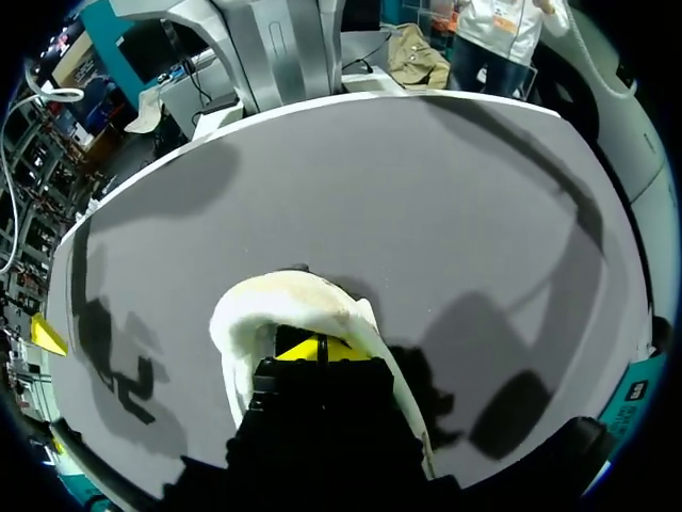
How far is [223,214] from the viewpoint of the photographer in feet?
0.735

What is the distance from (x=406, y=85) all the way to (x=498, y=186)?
126.3 cm

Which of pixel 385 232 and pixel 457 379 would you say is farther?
pixel 385 232

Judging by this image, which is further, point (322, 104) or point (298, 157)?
point (322, 104)

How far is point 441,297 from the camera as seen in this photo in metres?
0.173

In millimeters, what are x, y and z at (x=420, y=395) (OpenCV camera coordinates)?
(69, 111, 145)

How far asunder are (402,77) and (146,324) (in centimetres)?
157.4

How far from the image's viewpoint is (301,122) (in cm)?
27.3

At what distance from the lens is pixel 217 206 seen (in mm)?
229

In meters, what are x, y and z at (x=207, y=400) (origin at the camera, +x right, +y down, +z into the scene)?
(-0.116, 0.134, 0.152)

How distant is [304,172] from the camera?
234 millimetres

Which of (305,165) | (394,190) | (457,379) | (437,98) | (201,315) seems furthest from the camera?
(437,98)

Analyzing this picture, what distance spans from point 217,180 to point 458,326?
0.998ft

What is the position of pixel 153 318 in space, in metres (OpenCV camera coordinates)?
(-0.199, 0.070, 0.185)

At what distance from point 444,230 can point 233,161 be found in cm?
26.2

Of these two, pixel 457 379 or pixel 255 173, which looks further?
pixel 255 173

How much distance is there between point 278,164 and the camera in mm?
243

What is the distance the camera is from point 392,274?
0.185m

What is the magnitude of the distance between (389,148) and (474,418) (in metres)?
0.295

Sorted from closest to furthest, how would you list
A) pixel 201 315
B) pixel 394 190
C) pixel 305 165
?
pixel 201 315, pixel 394 190, pixel 305 165

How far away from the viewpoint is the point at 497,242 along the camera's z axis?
186 millimetres

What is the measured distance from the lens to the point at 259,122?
0.286 m

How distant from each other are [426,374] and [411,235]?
122 mm
